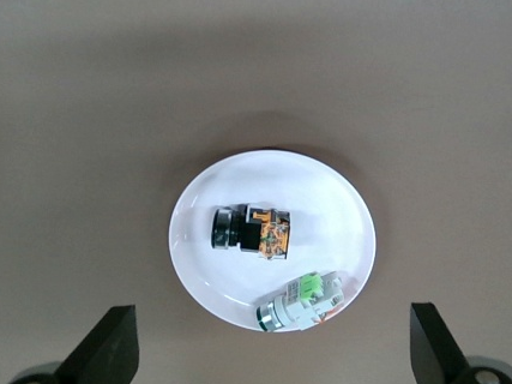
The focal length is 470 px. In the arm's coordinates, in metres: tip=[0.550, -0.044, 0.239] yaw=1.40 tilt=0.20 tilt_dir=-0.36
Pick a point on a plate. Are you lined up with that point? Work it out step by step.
Plate: pixel (230, 280)
Going straight down, the gripper lands at: (298, 125)
Error right in the image ≈ -0.067 m
Error up in the image ≈ -0.153 m
Image right, in the arm's axes = (cos(yaw), sin(yaw)) = (cos(1.40), sin(1.40)) = (0.170, 0.985)
Image up, in the arm's axes = (-sin(yaw), cos(yaw)) = (-0.985, 0.170)
Move = error right × image right + error up × image up = -0.067 × (0.170, 0.985) + (-0.153) × (-0.985, 0.170) = (0.139, -0.092) m
New position = tip + move = (0.550, -0.044) + (0.139, -0.092) = (0.689, -0.136) m
Distance to move = √(0.139² + (-0.092)²) = 0.167 m
Lined up (within 0.02 m)? 0.167 ≥ 0.02, so no
